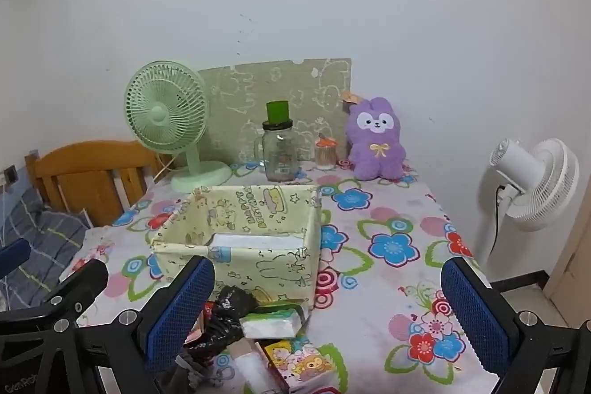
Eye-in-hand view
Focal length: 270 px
Of the purple plush bunny or the green desk fan, which would a left-moving sweep hit last? Return JSON. Answer: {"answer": "the green desk fan"}
Which should a helper touch first if told to work through the objects from right to left in this photo, the purple plush bunny or the green desk fan? Return JSON. Answer: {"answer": "the purple plush bunny"}
